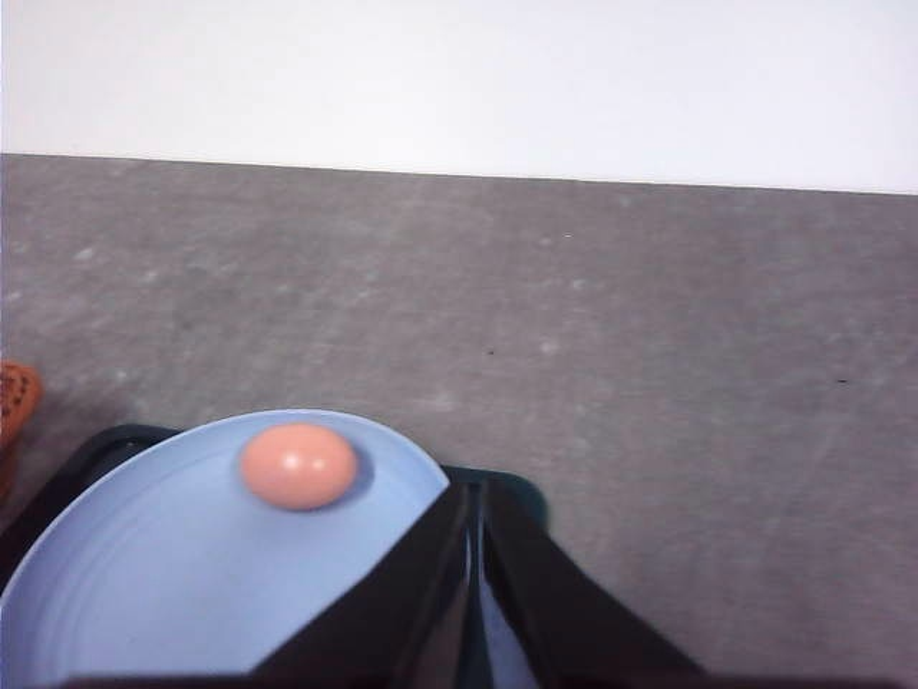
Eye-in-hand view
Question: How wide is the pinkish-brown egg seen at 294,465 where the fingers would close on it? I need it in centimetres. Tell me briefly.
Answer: Somewhere near 5.7 cm.

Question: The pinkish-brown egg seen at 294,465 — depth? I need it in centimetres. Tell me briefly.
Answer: Around 31.4 cm.

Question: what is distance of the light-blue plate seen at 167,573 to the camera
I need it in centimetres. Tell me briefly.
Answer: Looks like 30.8 cm.

